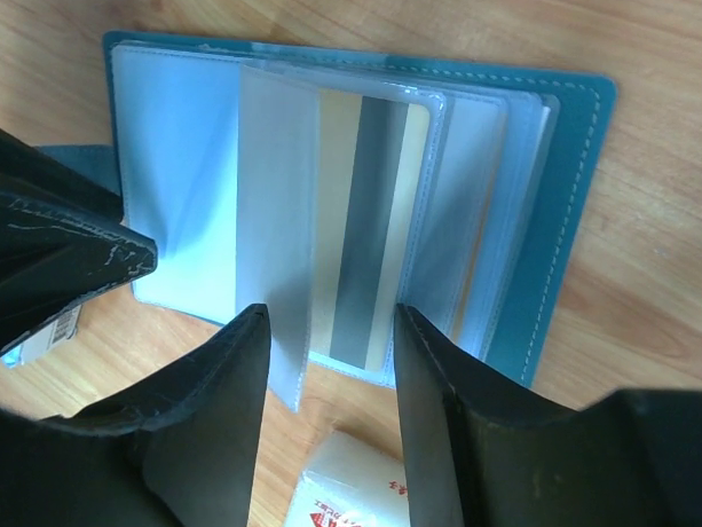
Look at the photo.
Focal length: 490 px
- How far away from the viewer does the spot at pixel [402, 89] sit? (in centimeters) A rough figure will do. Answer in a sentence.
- The distance from the camera to the spot at pixel [402, 89] is 13 cm.
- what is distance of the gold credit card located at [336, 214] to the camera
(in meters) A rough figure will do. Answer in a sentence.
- The estimated depth of the gold credit card located at [336, 214] from the camera is 0.14 m.
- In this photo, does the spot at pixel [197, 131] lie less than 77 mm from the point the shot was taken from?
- no
